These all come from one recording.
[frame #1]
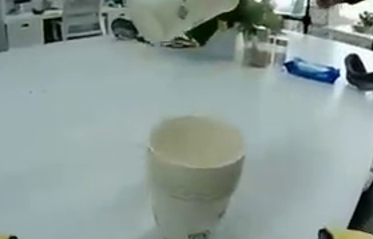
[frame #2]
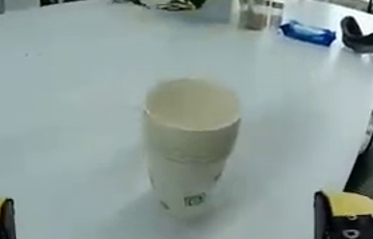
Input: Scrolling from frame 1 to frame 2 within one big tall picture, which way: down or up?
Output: down
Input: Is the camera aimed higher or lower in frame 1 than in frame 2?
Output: higher
